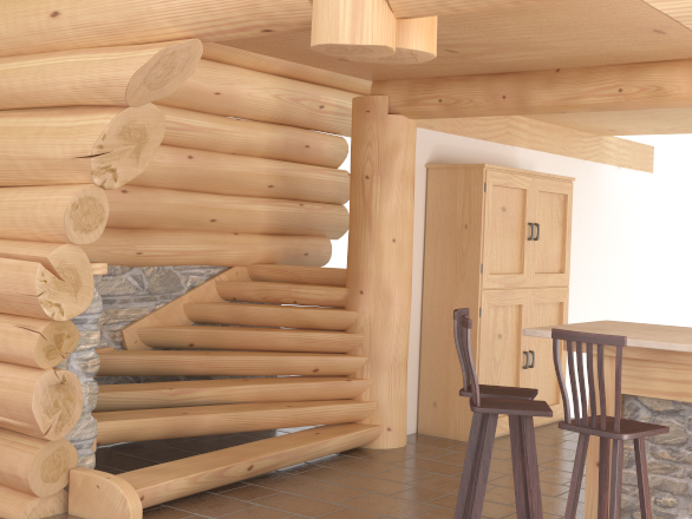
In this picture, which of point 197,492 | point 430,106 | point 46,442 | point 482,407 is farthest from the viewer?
point 430,106

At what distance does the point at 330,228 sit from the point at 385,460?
9.17 feet

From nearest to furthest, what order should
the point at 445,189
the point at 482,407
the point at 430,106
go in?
the point at 482,407, the point at 430,106, the point at 445,189

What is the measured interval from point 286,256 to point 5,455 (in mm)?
3970

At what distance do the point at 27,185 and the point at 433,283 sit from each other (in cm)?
403

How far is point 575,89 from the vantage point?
7.65m

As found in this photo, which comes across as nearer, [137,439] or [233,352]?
[137,439]

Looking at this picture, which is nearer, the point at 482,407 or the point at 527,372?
the point at 482,407

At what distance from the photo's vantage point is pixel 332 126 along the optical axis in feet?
33.5

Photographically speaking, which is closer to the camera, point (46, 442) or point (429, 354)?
point (46, 442)

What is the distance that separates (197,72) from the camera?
28.3 feet

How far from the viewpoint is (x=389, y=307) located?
8703 millimetres

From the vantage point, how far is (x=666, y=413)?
562 centimetres

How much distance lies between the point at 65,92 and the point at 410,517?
3.32 meters

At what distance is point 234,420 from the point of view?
753cm

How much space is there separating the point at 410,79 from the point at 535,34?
209 centimetres

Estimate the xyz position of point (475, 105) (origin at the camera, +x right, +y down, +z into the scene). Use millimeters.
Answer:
(1007, -1203, 8171)

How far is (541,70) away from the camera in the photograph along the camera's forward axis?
7864 millimetres

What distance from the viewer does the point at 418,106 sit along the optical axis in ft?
27.8

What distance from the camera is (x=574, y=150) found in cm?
1186

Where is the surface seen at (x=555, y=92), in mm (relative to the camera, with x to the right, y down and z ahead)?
(1543, -1232, 7736)

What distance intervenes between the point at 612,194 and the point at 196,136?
6073 mm

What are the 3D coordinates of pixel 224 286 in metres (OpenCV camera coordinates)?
(-1.05, 0.23, 9.07)
